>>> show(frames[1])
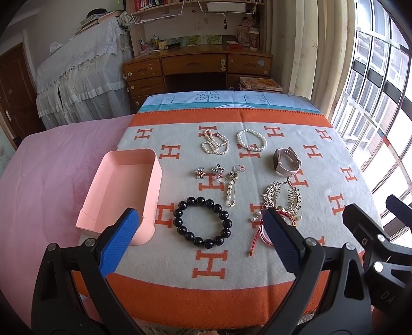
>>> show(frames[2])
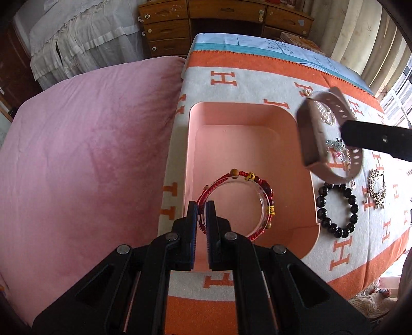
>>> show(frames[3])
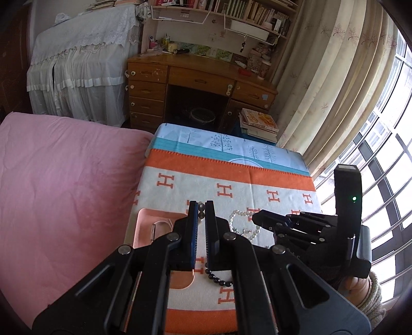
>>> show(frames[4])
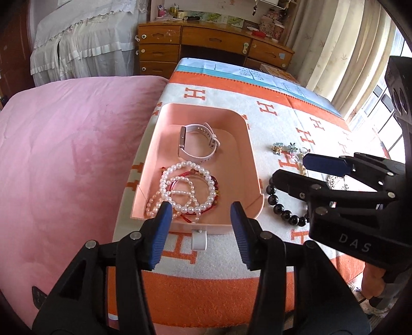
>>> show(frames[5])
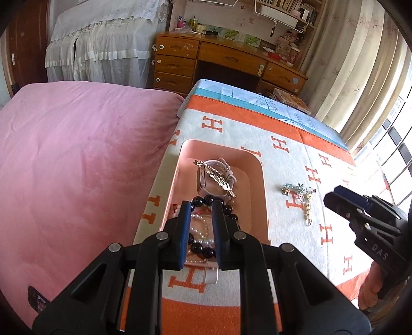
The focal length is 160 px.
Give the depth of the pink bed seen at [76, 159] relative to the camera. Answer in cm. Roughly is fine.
~37 cm
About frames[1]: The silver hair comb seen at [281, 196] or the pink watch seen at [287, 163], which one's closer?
the silver hair comb
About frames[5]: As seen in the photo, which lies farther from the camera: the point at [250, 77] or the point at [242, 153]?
the point at [250, 77]
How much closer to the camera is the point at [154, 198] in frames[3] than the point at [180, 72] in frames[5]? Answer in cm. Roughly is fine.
68 cm
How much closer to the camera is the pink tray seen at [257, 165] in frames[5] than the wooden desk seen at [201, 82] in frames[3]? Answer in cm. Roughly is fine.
84 cm
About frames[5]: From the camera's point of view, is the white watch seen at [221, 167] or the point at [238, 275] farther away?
the white watch seen at [221, 167]
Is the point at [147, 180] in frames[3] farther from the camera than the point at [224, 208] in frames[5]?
yes
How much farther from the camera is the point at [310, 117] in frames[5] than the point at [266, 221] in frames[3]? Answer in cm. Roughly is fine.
32 cm
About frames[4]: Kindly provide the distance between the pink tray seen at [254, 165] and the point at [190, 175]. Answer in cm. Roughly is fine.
~8 cm
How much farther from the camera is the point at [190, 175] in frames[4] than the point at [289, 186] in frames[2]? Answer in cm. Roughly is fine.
3 cm
